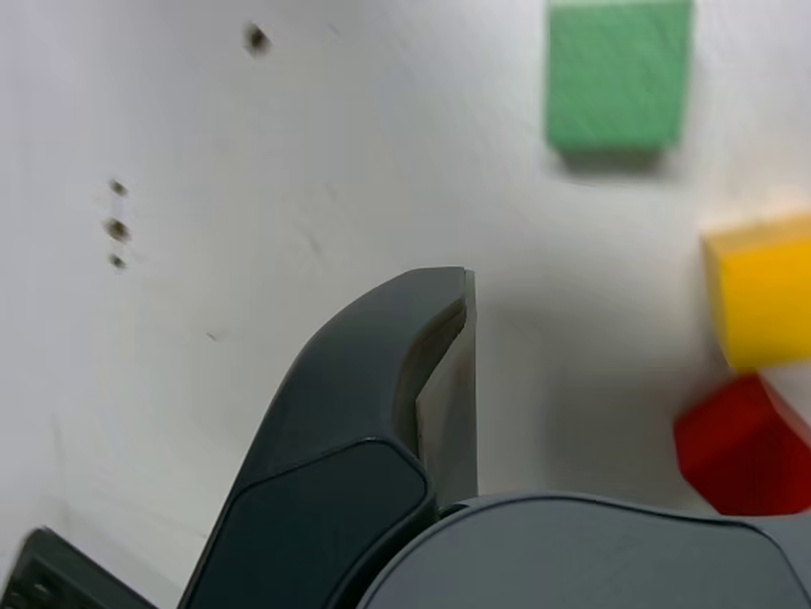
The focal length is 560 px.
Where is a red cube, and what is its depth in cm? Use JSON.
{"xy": [750, 454], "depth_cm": 19.4}
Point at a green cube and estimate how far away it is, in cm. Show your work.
Location: (619, 50)
Edge pixels: (549, 75), (687, 75)
Apparent size = 687 − 549 = 138 px
True size ≈ 3.8 cm
Depth = focal length × true size ÷ apparent size = 560 × 3.8 ÷ 138 = 15.4 cm
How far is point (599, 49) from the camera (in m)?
0.157
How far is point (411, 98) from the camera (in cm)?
21.3
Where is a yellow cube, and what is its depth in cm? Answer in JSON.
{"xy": [784, 278], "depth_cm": 17.3}
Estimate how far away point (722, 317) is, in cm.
18.9
